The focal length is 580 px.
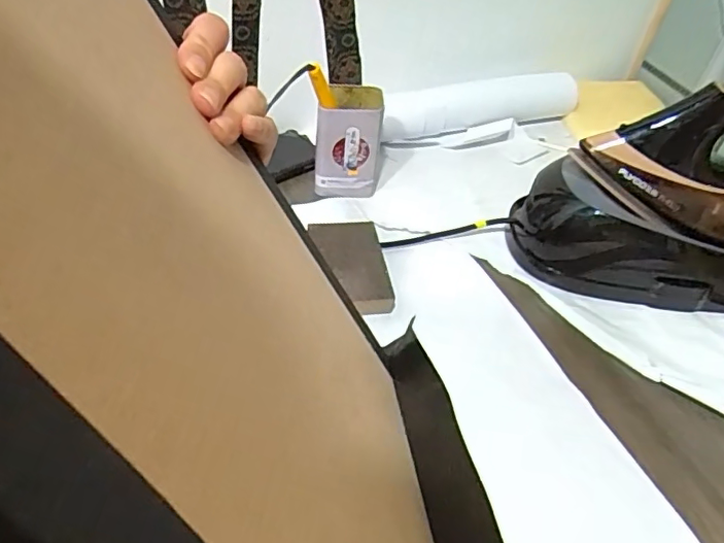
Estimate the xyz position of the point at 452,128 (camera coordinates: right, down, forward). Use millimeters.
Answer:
(128, -202, 816)

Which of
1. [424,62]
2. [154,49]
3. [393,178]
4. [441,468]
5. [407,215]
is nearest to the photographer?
[154,49]

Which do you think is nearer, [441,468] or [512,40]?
[441,468]

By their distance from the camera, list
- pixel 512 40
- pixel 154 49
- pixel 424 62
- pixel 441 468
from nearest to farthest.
pixel 154 49 → pixel 441 468 → pixel 512 40 → pixel 424 62

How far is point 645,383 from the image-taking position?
0.521 m

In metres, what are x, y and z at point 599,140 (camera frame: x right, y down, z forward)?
(0.230, -0.127, 0.564)

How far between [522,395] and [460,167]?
35.6cm

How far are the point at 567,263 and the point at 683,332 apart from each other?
127mm

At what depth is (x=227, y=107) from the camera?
0.282 meters

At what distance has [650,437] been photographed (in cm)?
48.2

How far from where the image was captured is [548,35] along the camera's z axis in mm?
840

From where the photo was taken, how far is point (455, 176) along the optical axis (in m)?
0.754

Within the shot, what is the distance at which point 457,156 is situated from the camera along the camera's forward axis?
80.0 cm

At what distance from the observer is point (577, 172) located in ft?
1.966

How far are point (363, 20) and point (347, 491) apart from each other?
0.856 m

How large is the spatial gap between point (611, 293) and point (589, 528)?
9.53 inches

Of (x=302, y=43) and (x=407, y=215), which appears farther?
(x=302, y=43)

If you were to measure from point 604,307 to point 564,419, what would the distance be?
15.6 centimetres

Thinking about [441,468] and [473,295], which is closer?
[441,468]

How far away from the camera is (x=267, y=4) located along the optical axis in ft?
2.427

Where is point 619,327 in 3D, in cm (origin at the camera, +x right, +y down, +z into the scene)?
(25.2, 5.4, 57.7)

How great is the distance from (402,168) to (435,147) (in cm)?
7.4

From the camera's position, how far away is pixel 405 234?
0.649 metres
